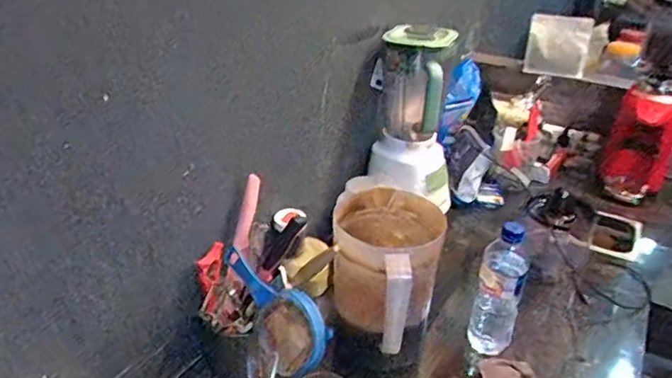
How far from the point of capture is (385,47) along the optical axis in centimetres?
103.6

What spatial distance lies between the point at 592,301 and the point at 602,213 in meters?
0.331

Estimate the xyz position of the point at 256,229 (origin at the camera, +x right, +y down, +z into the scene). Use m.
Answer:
(-0.120, 0.062, 0.849)

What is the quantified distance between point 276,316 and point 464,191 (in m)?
0.692

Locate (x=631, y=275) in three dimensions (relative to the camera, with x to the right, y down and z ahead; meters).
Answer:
(0.571, 0.168, 1.081)

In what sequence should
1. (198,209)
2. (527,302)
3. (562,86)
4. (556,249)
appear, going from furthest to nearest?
1. (562,86)
2. (556,249)
3. (527,302)
4. (198,209)

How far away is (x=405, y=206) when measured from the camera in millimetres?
852

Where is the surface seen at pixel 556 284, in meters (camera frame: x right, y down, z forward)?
(0.424, 0.183, 1.073)

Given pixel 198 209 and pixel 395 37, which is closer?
pixel 198 209

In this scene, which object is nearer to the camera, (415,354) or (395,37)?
(415,354)

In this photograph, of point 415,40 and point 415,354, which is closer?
point 415,354

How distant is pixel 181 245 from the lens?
75.5cm

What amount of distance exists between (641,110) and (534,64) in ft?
1.029

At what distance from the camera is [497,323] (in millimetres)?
894

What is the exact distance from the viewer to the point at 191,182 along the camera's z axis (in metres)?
0.753

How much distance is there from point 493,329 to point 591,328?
0.218 m

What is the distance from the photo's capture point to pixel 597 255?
44.93 inches

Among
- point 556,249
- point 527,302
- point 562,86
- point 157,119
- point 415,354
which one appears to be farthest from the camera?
point 562,86

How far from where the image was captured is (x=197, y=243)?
2.548 ft

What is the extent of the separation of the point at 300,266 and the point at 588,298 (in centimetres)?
53.3

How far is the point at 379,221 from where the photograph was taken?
0.869 meters

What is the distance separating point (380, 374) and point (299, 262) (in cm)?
23.8

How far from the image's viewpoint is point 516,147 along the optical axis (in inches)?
51.90
